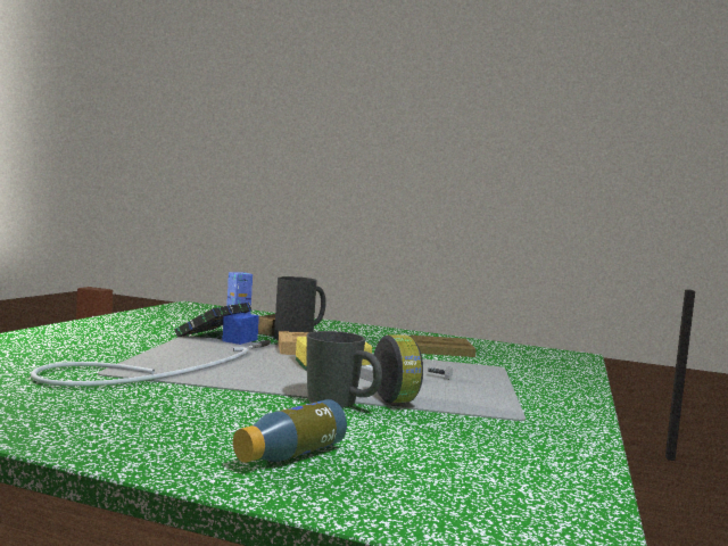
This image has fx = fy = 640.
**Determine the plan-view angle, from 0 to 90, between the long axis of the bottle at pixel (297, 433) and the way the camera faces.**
Around 41 deg.

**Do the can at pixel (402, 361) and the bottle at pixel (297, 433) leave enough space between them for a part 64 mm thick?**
Yes.

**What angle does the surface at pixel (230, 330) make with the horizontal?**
Around 90 deg.

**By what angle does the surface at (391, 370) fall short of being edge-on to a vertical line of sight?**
Around 0 deg.

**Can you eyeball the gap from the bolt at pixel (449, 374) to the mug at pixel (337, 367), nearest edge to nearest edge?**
Around 176 mm.

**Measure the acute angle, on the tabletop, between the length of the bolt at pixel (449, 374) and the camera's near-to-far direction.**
Around 64 deg.

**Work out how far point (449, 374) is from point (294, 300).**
Around 331 mm.

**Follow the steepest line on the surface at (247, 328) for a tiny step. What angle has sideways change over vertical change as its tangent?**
Around 0 deg.

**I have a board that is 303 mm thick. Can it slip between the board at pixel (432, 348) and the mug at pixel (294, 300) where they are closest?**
No.

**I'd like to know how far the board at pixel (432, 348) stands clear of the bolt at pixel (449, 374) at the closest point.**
Around 162 mm.

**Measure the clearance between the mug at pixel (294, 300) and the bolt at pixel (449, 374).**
Around 275 mm.

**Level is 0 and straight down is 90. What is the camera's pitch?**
Around 5 deg.

